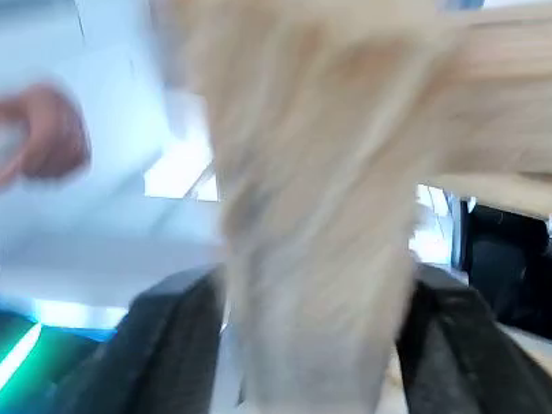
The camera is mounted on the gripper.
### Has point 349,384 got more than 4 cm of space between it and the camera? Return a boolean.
true

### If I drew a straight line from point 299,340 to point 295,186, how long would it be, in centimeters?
3.0

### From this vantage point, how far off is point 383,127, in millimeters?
60

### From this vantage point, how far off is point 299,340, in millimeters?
76

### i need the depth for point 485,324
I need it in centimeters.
6.3

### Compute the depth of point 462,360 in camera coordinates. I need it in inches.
2.3

